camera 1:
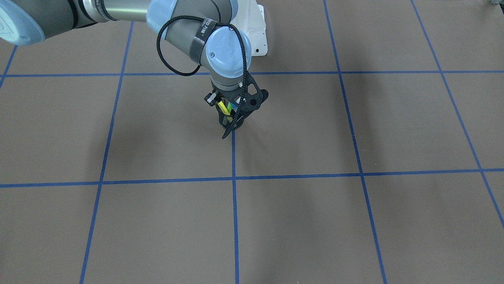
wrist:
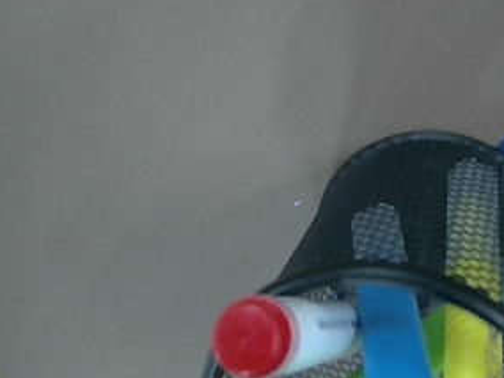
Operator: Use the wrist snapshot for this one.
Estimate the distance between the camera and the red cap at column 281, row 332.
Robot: 166 mm.
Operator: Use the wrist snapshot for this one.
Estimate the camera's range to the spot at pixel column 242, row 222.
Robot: 296 mm.
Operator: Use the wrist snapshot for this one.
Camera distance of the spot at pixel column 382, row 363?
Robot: 174 mm.
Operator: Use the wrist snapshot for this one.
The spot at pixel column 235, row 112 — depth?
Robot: 280 mm.
